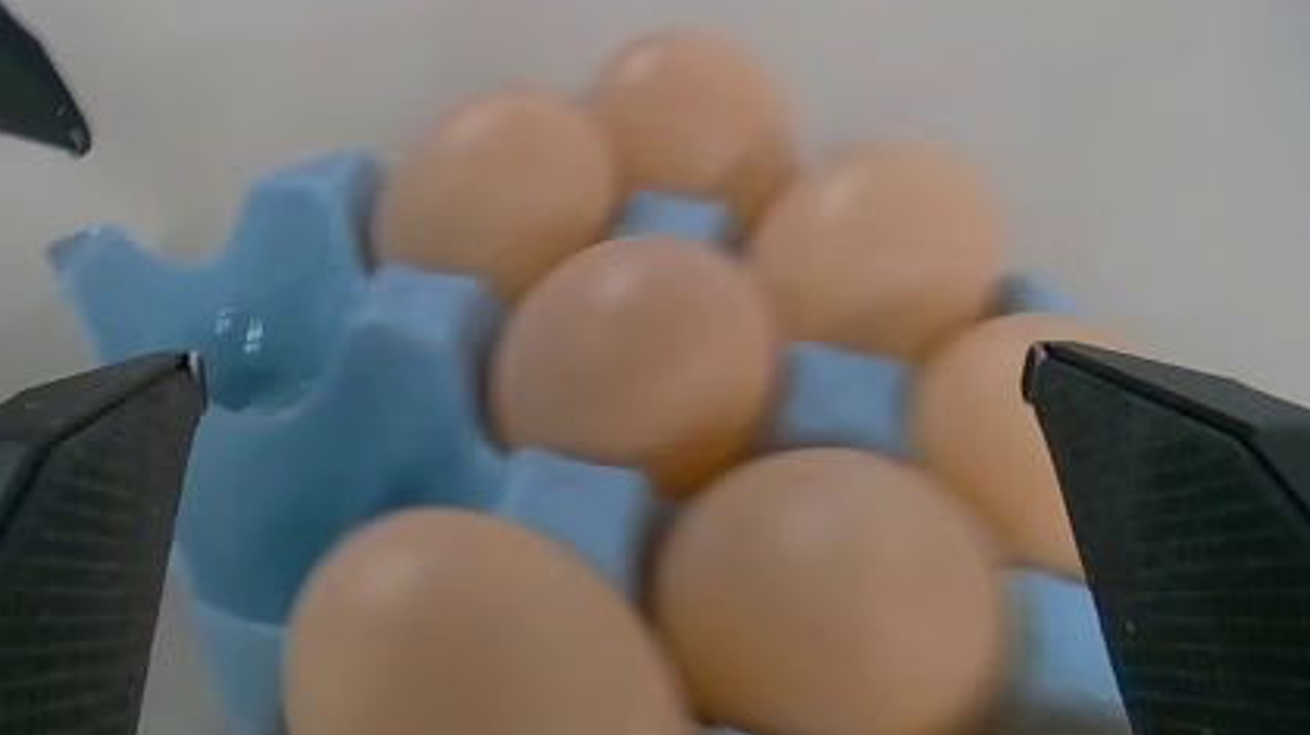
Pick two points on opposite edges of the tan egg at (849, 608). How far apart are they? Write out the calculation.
Real size ≈ 4.2 cm
Opposite edges: (655, 608), (1002, 608)
Size in pixels = 1002 − 655 = 347 px
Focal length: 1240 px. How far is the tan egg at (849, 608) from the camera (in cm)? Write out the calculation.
Distance from the camera = focal length × real size / size in pixels = 1240 × 4.2 / 347 = 15.0 cm
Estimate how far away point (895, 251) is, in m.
0.194
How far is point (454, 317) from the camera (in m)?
0.190
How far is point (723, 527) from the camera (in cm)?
15.4
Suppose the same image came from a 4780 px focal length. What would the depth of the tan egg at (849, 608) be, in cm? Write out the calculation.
Distance from the camera = focal length × real size / size in pixels = 4780 × 4.2 / 347 = 57.9 cm
